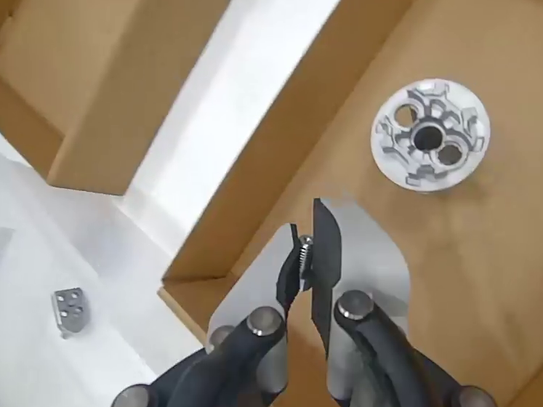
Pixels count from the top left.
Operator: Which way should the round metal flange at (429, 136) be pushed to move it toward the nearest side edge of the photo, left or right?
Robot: right
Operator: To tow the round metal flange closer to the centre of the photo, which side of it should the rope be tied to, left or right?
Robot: left
